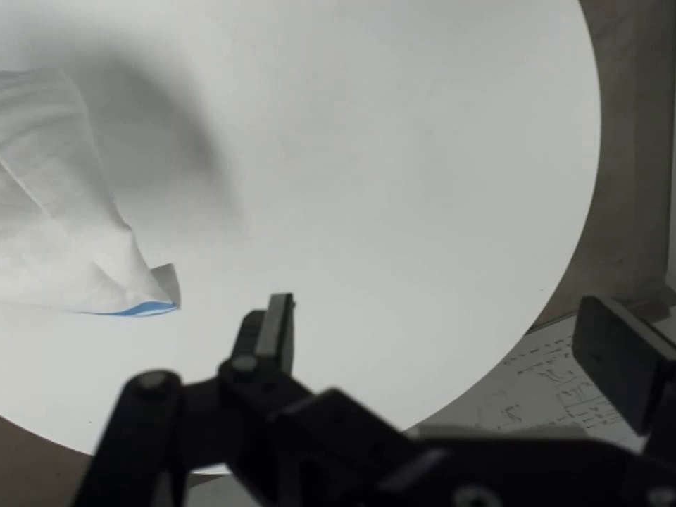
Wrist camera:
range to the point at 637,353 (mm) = 131
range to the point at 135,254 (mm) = 347
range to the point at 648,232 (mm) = 1602
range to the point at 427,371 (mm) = 797
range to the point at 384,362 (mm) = 779
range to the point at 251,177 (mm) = 607
